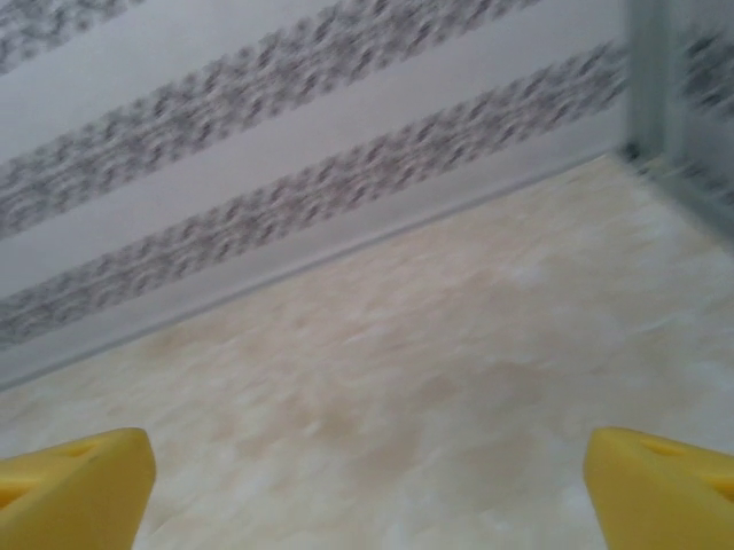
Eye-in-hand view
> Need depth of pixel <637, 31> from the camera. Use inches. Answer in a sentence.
The estimated depth of pixel <637, 31> from the camera is 17.1 in.
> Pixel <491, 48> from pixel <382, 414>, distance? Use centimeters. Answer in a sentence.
The actual distance between pixel <491, 48> and pixel <382, 414> is close to 36.4 cm.
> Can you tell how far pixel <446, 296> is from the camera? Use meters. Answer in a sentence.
The range from the camera to pixel <446, 296> is 0.425 m.
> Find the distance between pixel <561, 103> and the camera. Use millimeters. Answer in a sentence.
The distance from the camera to pixel <561, 103> is 484 mm.
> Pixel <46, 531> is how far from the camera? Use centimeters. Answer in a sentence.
Along the camera's viewing axis, pixel <46, 531> is 6.5 cm out.
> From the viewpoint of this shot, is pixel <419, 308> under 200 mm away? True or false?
False.
